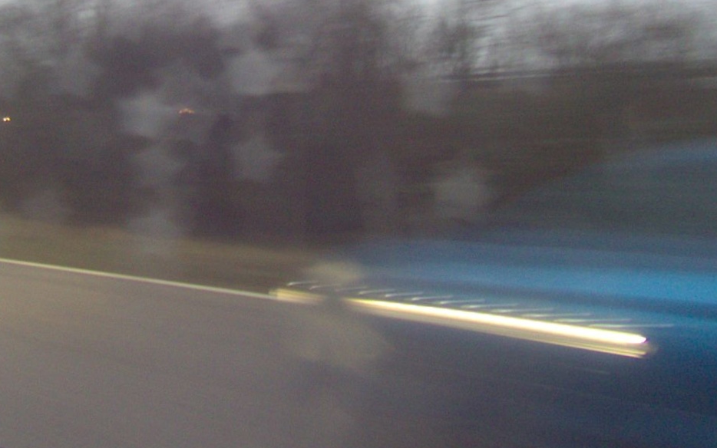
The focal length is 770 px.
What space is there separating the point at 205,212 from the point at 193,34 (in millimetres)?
4437

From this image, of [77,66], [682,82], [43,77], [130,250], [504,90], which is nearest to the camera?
[130,250]

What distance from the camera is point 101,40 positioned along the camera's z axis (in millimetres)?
16568

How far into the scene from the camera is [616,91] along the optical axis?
13.0m

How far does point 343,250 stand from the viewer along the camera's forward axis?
12.7m

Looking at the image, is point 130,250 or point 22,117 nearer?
point 130,250

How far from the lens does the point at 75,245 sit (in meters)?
11.5

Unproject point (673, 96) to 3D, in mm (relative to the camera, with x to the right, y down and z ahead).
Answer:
(4311, -1780, 11705)

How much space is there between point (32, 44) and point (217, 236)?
8.08 m

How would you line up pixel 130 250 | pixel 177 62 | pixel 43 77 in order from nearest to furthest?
pixel 130 250 < pixel 177 62 < pixel 43 77

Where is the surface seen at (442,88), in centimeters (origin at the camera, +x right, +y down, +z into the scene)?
(134, -218, 1304)

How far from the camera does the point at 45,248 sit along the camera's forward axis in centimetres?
1059

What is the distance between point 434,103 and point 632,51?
290 cm

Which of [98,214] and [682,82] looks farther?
[98,214]

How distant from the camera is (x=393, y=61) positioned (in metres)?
12.7

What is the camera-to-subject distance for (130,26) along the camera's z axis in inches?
612

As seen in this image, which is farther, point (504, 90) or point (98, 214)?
point (98, 214)

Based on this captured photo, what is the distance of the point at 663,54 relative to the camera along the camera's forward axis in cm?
1160

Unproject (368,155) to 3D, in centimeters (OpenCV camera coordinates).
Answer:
(14, -114, 1325)

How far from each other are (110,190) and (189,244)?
15.1 ft

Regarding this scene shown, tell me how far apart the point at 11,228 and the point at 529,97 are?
29.5 ft

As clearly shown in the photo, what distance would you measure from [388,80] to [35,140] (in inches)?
386

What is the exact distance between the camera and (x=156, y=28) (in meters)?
16.4
